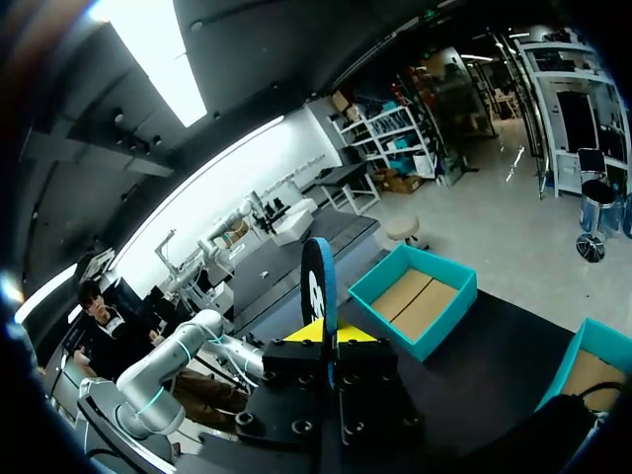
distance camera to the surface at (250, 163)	13 ft
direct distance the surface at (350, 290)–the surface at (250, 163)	14 ft
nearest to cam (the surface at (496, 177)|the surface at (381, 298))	The surface at (381, 298)
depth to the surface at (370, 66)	9 ft
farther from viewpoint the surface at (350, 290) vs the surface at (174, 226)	The surface at (174, 226)
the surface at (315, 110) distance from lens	14 ft
